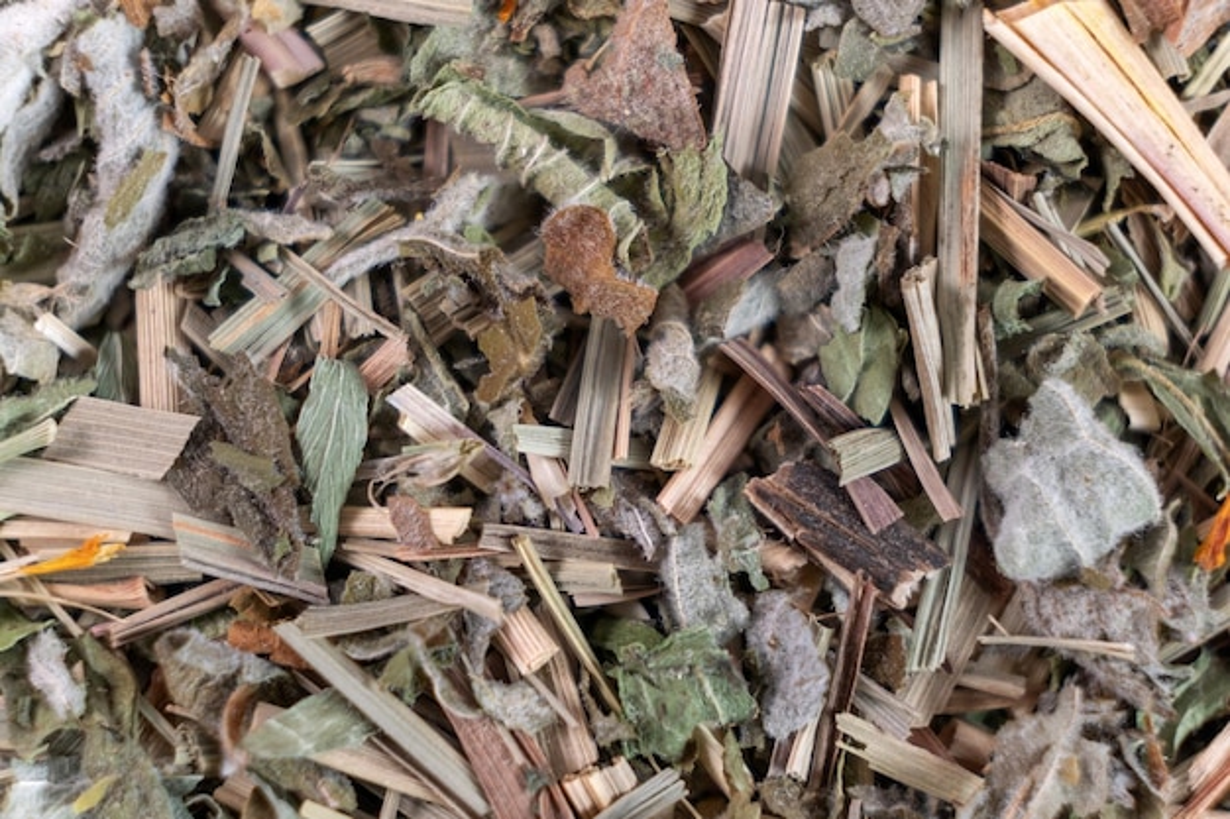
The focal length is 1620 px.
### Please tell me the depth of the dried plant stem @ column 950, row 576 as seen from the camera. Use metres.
0.102 m

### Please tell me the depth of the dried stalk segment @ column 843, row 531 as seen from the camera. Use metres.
0.100 m

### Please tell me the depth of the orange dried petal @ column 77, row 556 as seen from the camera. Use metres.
0.098 m

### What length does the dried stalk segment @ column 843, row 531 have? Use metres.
0.012 m

